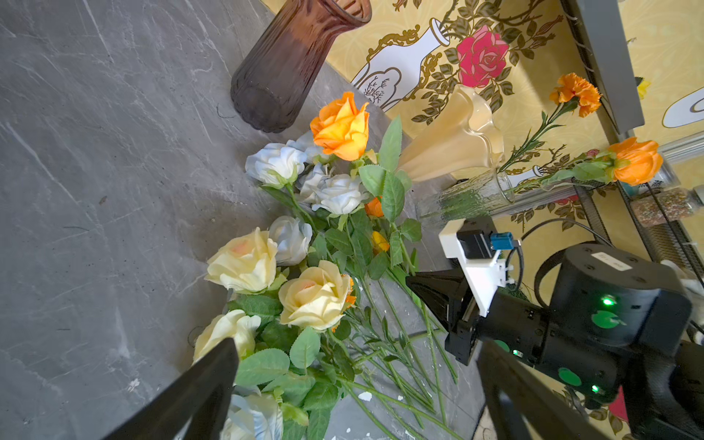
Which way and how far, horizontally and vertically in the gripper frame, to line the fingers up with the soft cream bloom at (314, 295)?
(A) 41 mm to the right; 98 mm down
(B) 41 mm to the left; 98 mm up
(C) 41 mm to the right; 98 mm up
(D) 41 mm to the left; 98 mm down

(D)

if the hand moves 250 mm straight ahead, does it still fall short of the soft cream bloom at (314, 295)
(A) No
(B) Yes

(A)

